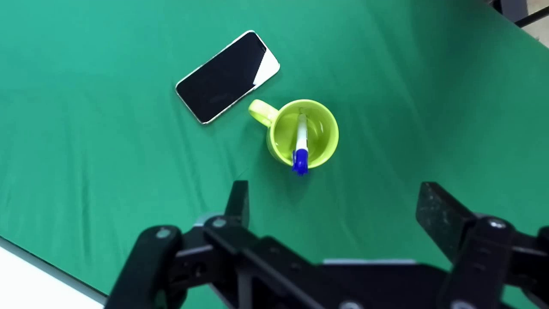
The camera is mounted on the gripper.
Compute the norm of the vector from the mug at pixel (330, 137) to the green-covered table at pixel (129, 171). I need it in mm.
Approx. 292 millimeters.
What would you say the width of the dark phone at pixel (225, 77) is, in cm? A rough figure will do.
Approx. 7 centimeters.
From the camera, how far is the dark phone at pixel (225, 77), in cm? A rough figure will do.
Approx. 47 centimeters.
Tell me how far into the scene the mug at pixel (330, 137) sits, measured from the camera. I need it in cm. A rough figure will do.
Approx. 41 centimeters.
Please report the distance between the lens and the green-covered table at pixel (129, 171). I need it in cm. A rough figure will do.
Approx. 46 centimeters.
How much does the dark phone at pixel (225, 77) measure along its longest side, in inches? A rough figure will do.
Approx. 6 inches.
